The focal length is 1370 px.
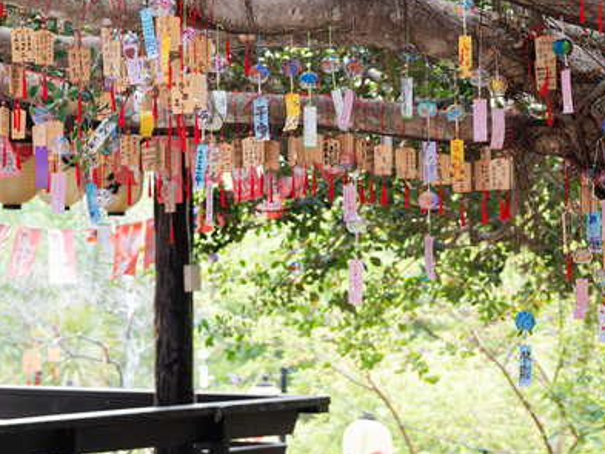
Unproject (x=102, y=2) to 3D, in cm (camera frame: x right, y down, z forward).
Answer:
(-62, -70, 424)

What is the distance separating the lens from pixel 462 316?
11306mm

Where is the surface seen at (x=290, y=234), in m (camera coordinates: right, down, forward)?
(-0.07, 0.04, 7.66)

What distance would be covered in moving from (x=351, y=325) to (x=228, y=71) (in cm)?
283

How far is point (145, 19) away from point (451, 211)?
11.8ft

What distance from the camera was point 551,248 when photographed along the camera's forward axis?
7536 millimetres

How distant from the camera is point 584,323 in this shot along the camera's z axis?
10.2 metres

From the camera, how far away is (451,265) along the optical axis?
782 centimetres

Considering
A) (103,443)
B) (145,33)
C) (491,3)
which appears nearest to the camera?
(145,33)

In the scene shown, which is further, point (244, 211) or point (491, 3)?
point (244, 211)

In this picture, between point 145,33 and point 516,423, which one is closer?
point 145,33

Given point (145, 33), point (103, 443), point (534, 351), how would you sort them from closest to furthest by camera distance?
1. point (145, 33)
2. point (103, 443)
3. point (534, 351)

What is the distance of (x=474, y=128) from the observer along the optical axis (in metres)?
5.08

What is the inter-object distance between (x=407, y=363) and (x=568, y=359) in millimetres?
1880

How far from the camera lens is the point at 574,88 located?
17.5 feet

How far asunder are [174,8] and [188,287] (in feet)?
11.2

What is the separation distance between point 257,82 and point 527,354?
159 centimetres

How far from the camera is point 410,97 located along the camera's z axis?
513cm

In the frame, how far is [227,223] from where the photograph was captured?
26.0 feet

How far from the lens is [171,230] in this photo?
7338mm

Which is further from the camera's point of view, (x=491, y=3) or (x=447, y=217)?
(x=447, y=217)

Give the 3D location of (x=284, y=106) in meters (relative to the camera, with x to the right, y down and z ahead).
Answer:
(-0.08, -0.51, 5.87)

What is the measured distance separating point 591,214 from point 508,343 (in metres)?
6.03
